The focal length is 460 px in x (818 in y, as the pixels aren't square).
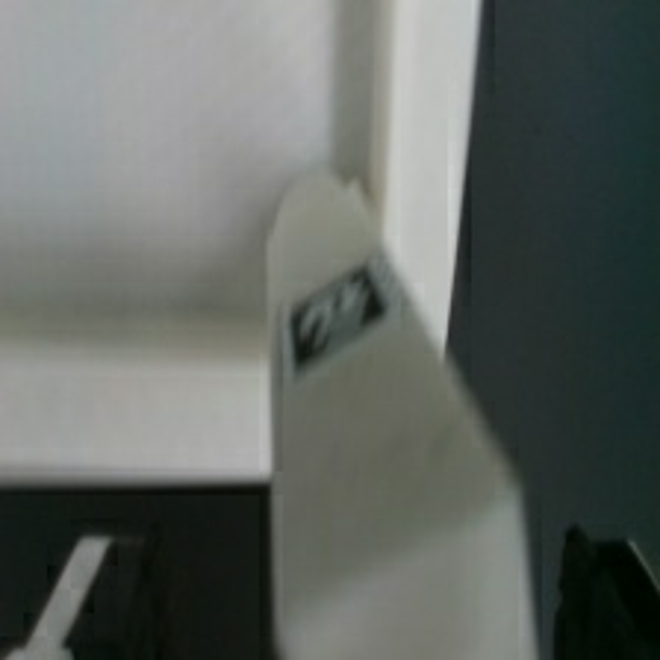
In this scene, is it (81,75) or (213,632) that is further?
(213,632)

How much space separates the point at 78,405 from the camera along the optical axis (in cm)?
15.4

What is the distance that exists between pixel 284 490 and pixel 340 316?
0.111ft

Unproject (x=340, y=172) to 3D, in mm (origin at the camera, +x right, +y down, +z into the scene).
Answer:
(2, -33, 177)

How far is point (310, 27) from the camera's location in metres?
0.165

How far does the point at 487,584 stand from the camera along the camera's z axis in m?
0.063

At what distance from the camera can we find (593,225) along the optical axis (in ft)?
0.666

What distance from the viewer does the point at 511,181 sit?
193 mm

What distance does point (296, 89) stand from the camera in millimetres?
169

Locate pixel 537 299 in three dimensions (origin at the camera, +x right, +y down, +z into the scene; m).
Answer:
(0.089, -0.006, 0.206)

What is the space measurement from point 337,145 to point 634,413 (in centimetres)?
16.7

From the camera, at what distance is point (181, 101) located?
16.3cm

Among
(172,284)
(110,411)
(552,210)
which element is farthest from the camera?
(552,210)

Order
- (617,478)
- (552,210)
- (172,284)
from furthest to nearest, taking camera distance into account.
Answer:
(617,478) > (552,210) > (172,284)

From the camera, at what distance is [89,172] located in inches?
6.43

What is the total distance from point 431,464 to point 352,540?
0.013 m

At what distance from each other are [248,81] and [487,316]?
115 millimetres

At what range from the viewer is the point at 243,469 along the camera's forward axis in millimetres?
167

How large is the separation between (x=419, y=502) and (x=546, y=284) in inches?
6.46

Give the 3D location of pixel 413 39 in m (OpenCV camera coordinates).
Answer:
(0.025, -0.051, 0.148)

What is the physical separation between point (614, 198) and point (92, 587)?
0.212 meters

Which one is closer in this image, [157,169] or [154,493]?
[157,169]

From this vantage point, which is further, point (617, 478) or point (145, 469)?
point (617, 478)
